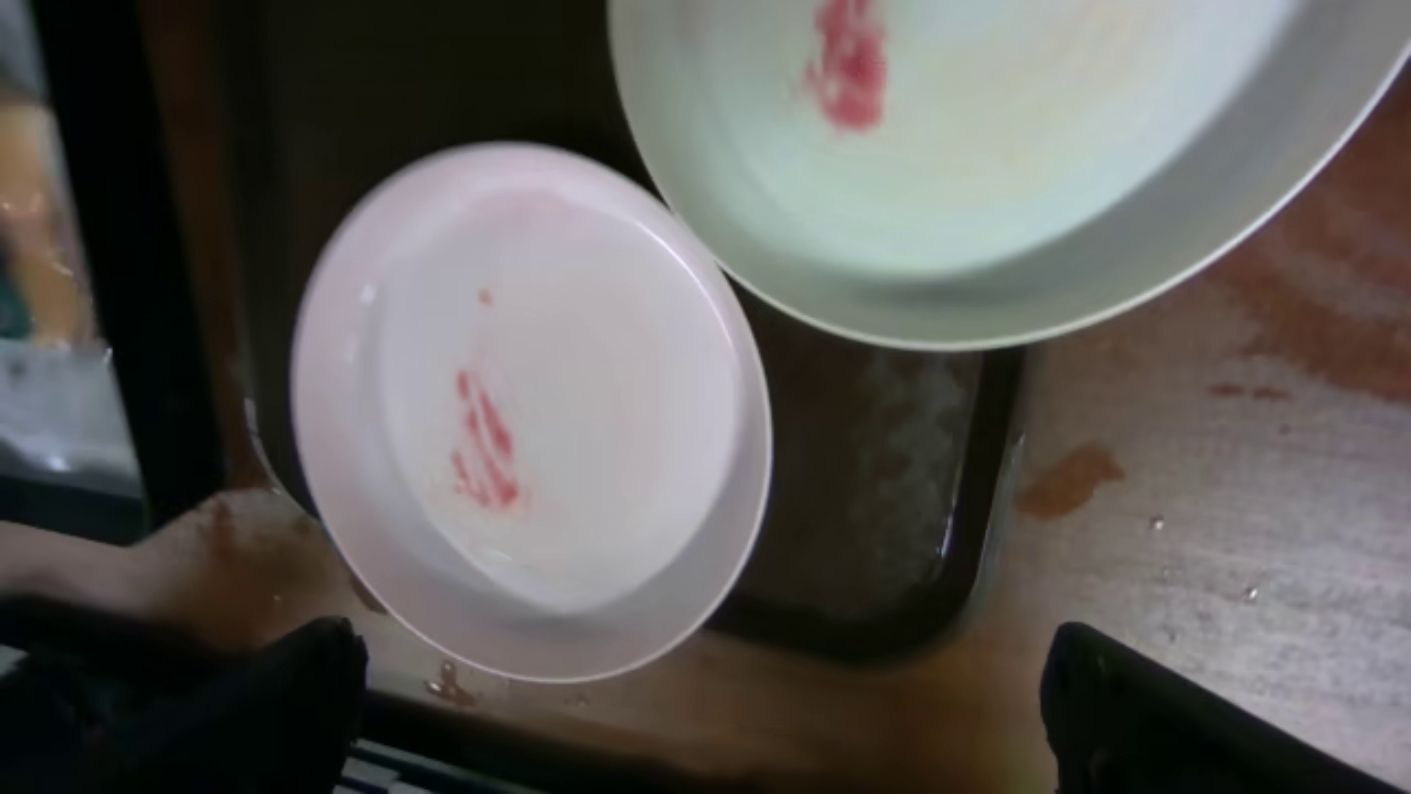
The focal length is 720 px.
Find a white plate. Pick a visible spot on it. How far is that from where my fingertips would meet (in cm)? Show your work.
Where the fingertips would meet: pixel (697, 657), depth ≈ 9.5 cm
White plate: pixel (532, 404), depth ≈ 27.5 cm
Ahead = object depth − fingertip depth = 27.5 − 9.5 = 18.0 cm
Right of the fingertips ≈ -6.4 cm
Down from the fingertips ≈ -3.1 cm
Straight-line distance = √(ahead² + right² + down²) = √(18.0² + (-6.4)² + (-3.1)²) = 19.4 cm
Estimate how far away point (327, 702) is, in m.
0.087
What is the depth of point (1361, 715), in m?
0.213
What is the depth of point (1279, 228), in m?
0.190
